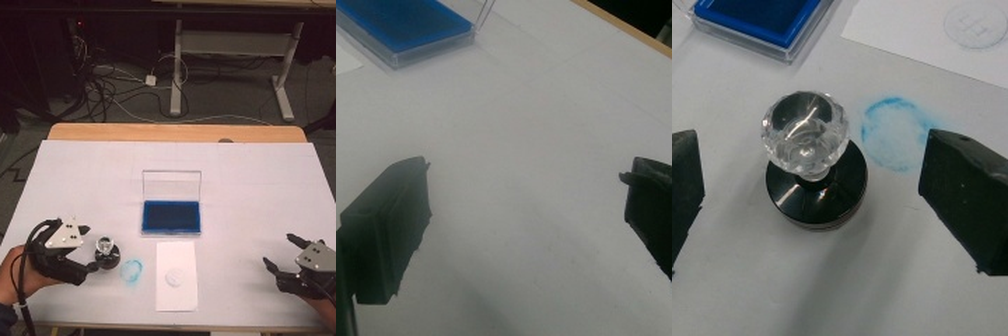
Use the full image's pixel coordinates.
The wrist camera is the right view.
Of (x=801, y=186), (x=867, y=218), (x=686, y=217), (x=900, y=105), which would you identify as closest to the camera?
(x=686, y=217)

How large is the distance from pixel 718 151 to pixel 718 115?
0.027 m

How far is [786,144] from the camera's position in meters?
0.113

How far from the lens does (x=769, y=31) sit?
0.659 feet

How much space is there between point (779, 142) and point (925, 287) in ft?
0.352

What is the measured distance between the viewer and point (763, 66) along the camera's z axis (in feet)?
0.685

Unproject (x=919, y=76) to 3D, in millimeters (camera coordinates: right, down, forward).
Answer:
(50, -59, 205)

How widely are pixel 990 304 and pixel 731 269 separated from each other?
13.2 centimetres

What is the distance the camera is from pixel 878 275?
162 millimetres

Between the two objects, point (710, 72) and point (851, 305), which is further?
point (710, 72)

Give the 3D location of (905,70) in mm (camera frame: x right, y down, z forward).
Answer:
(42, -64, 206)

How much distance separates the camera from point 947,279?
0.162 meters

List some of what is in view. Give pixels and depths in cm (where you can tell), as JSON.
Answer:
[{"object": "stamp", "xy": [815, 168], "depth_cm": 11.6}, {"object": "blue ink ring", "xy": [896, 132]}]

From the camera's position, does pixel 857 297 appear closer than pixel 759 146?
Yes

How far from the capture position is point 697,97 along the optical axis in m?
0.200

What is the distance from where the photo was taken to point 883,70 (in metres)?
0.207

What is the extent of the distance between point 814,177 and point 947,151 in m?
0.062

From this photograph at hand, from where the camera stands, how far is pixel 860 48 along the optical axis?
213mm
